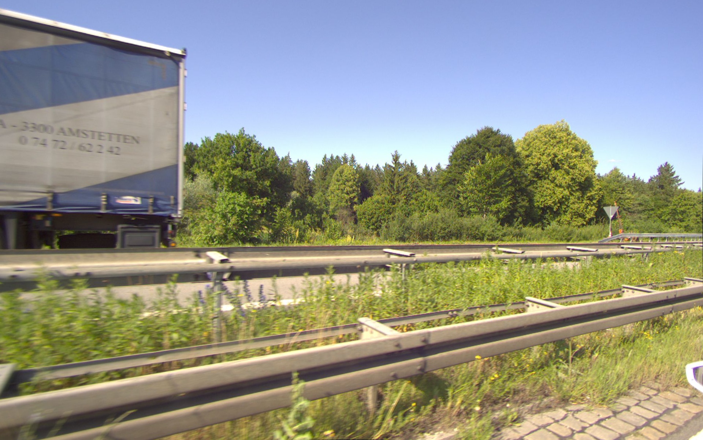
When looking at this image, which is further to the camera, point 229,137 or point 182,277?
point 229,137

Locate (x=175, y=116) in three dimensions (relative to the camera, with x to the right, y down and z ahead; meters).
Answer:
(-3.32, -1.89, 6.71)

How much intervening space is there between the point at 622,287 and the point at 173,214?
24.7 ft

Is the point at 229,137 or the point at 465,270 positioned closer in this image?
the point at 465,270

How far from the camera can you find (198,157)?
22.8 ft

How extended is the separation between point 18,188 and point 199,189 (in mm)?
2585

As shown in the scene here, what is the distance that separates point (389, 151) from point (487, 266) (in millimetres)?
65974

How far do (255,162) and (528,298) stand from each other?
564 centimetres

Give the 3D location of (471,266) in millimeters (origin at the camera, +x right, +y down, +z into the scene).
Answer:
(1582, 565, 4876)

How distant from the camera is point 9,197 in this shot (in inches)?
216

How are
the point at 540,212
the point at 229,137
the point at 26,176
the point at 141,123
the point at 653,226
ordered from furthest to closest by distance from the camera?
the point at 540,212
the point at 653,226
the point at 229,137
the point at 141,123
the point at 26,176

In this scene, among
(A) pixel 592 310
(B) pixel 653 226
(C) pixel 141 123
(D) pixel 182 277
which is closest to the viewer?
(D) pixel 182 277

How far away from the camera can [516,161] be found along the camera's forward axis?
6578 centimetres

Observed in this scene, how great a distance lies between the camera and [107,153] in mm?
6141

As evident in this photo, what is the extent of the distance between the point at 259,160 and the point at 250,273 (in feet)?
14.4

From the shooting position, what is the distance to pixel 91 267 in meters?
2.52

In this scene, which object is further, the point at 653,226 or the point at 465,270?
the point at 653,226

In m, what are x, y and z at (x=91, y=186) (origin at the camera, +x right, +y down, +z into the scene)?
(-4.39, -0.57, 6.02)

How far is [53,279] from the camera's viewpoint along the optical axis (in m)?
2.40

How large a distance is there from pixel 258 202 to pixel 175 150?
179cm

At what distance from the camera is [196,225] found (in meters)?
7.40

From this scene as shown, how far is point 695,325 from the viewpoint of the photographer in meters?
4.63

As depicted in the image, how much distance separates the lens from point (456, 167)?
210ft
